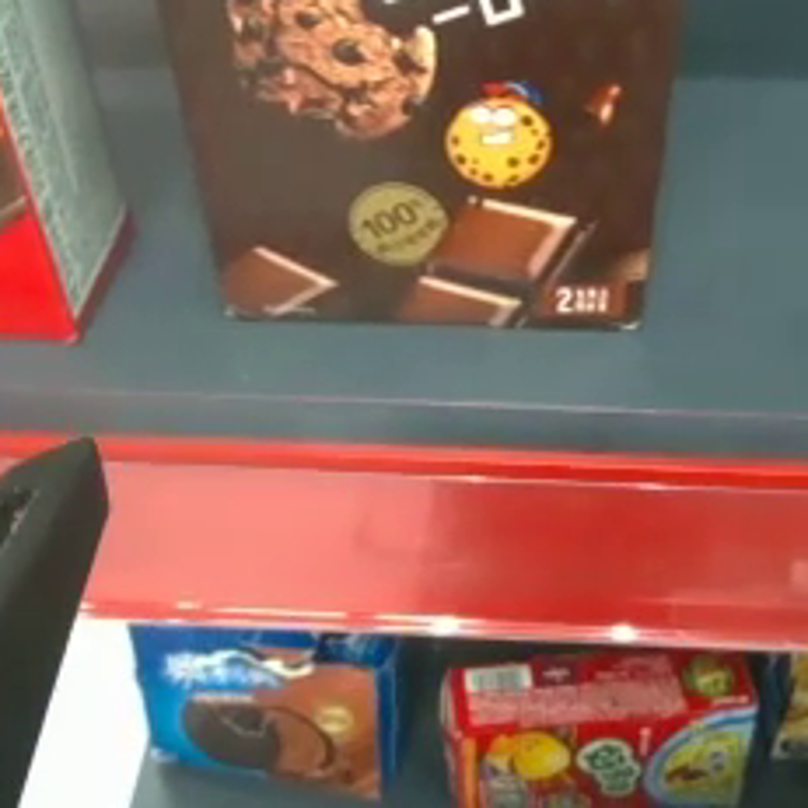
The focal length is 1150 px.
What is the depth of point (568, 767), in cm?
53.4
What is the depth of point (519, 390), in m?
0.22
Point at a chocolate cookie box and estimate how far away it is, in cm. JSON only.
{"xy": [424, 57], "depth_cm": 18.7}
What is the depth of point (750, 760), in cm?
57.5
